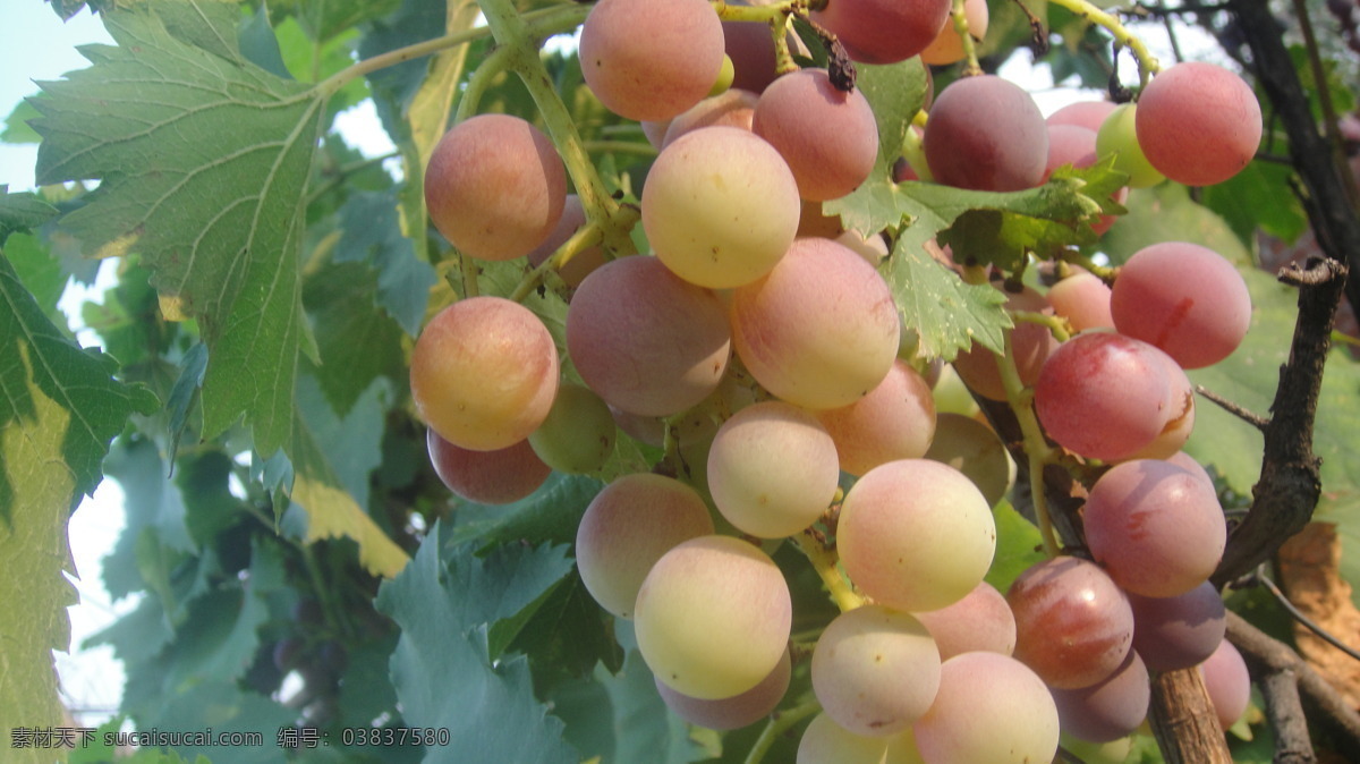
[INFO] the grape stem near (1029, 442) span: 3.8 centimeters
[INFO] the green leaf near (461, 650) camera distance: 24.5 centimeters
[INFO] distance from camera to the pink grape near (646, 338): 18.6 centimeters
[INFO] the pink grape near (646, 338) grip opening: 2.3 centimeters
